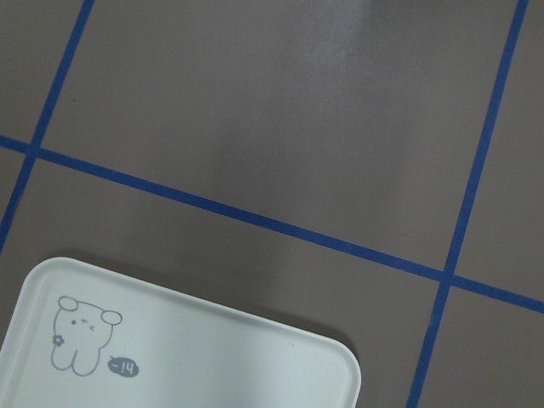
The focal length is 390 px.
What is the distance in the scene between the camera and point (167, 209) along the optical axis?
0.365 m

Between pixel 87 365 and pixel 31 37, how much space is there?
0.314m

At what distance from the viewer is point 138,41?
1.237 ft

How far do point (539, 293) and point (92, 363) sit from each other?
413mm

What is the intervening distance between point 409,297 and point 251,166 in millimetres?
190

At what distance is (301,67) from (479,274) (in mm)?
256

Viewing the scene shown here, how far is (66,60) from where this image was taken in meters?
0.375

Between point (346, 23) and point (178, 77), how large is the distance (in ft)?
0.560

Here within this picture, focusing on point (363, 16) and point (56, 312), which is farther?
point (363, 16)

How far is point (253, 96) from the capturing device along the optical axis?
373 millimetres

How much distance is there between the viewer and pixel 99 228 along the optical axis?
14.30 inches

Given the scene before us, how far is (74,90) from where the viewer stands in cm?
37.3

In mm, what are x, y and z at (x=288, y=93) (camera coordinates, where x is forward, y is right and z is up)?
(374, 16, 104)

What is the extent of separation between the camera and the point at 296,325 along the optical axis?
1.173ft

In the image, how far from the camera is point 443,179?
36.8 cm

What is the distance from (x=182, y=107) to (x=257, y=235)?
0.462 ft

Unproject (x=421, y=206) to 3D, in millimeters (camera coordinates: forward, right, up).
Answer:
(366, 139, -4)

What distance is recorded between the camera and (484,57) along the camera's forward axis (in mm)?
377

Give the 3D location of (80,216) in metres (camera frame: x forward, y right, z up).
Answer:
(0.364, -0.178, -0.013)
